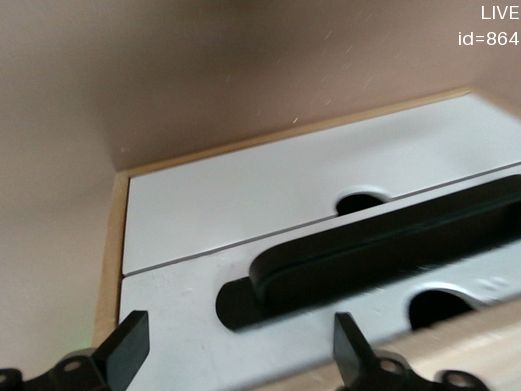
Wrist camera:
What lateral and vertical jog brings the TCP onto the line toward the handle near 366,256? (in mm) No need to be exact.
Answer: 65 to the right, 32 up
